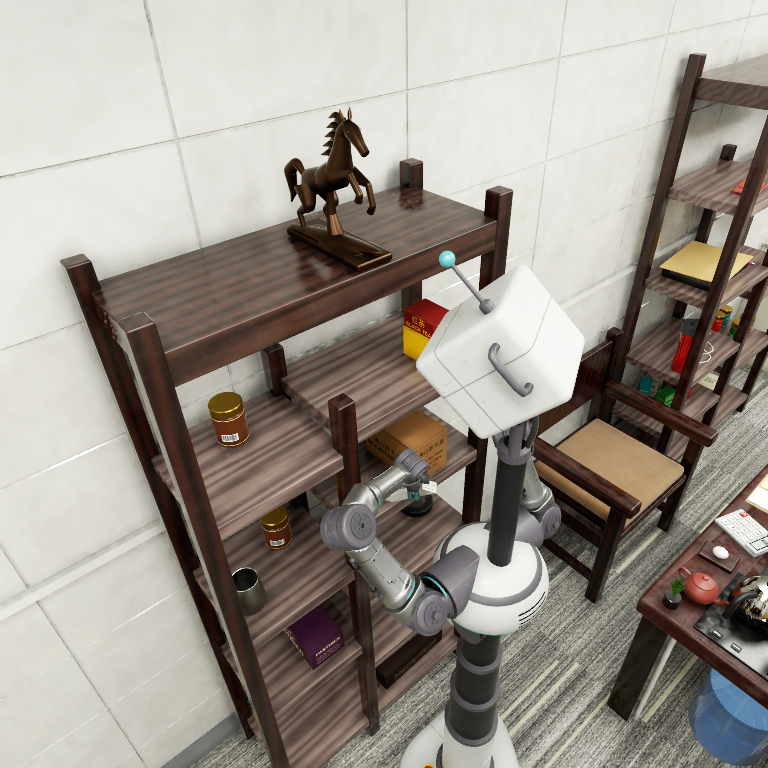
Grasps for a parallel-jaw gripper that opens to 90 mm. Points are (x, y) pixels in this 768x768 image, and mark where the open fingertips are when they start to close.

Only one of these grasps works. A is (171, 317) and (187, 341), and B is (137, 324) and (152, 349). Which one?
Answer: B

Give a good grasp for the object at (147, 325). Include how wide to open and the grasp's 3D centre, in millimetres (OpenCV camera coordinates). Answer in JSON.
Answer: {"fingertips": [[119, 346], [160, 330]], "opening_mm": 66, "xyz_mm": [-379, -71, 929]}

